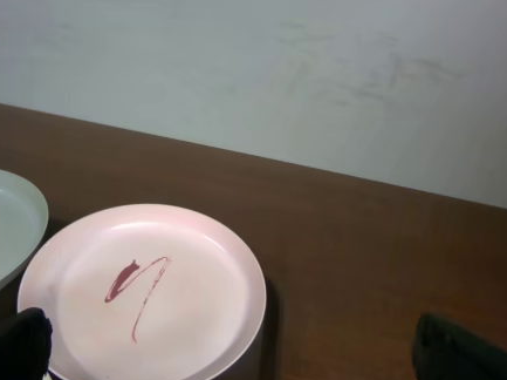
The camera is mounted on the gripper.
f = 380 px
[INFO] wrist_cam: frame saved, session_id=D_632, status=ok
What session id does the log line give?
D_632
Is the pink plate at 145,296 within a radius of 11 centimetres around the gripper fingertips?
No.
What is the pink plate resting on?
a dark brown wooden surface
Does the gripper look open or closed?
The gripper looks open, with its dark fingers far apart at the two sides of the view.
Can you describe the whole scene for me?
A pale pink plate with a dark red squiggle on it sits on a dark brown wooden surface, with part of a pale greenish plate to its left. A plain light-coloured wall is behind them. Dark gripper fingers show at the lower left and lower right edges.
